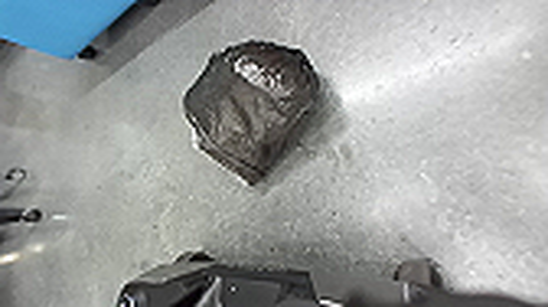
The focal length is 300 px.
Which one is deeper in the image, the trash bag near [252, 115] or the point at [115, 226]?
point at [115, 226]
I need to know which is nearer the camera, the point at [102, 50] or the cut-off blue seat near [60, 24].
cut-off blue seat near [60, 24]
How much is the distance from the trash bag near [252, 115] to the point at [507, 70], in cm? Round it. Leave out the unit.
52
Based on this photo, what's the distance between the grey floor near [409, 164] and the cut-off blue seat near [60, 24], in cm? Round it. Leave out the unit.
129
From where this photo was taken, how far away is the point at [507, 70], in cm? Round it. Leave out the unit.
58
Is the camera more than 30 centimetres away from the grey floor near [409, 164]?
Yes
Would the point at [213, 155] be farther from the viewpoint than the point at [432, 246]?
Yes
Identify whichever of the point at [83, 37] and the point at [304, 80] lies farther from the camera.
point at [83, 37]
